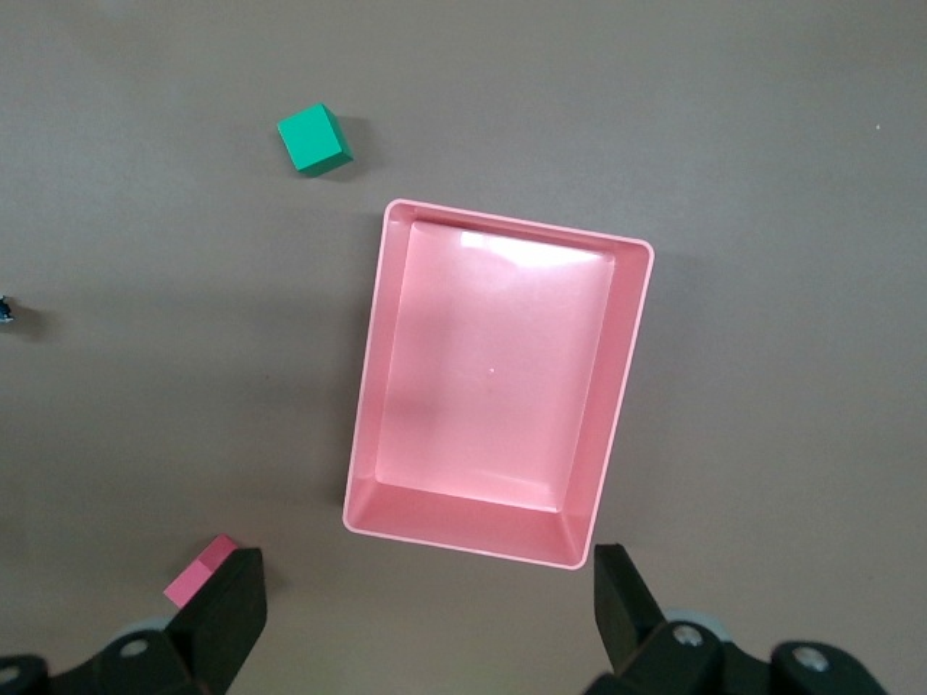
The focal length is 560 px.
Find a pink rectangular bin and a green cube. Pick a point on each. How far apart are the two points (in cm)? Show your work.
Pink rectangular bin: at (503, 319), depth ≈ 60.8 cm
Green cube: at (313, 138), depth ≈ 53.9 cm
Gap in the image plane ≈ 25.4 cm
Depth gap = 60.8 - 53.9 = 6.9 cm
Total distance = √(gap in the image plane² + depth gap²) = √(25.4² + 6.9²) = 26.3 cm
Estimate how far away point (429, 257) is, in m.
0.60
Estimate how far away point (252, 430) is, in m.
0.64
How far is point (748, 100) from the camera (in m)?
0.56
